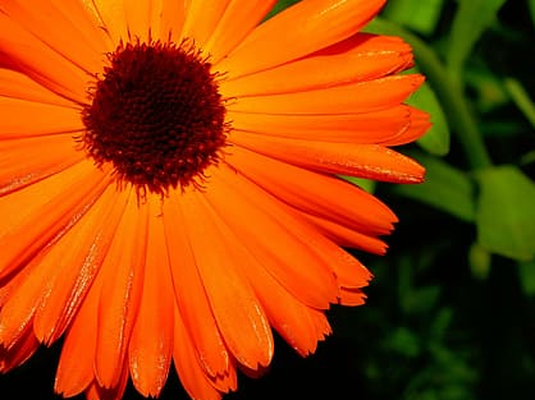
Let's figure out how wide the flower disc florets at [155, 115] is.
It's about 17 mm across.
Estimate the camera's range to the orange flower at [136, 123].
Looks like 162 mm.
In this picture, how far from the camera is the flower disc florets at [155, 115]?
Somewhere near 162 mm.
